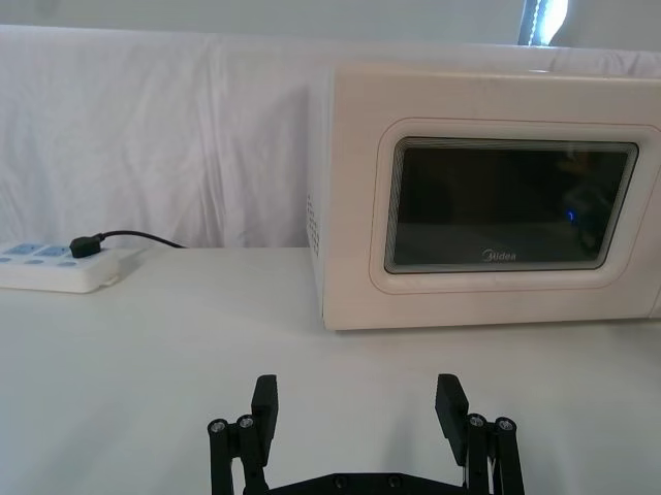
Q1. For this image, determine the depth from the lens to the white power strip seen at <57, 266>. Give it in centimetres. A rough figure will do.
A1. Approx. 48 centimetres

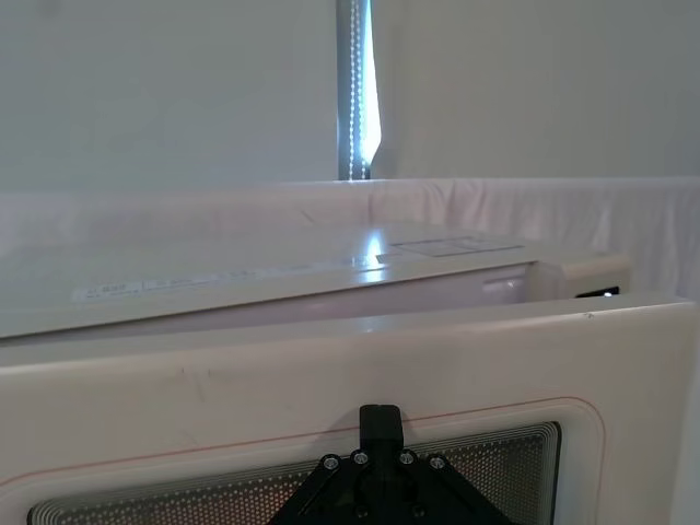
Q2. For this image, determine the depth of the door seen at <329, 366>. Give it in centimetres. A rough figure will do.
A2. Approx. 17 centimetres

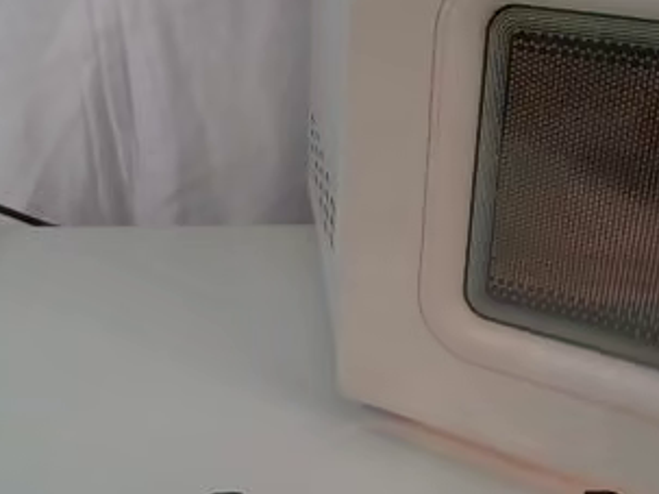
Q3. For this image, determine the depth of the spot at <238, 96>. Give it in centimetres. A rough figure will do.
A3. Approx. 67 centimetres

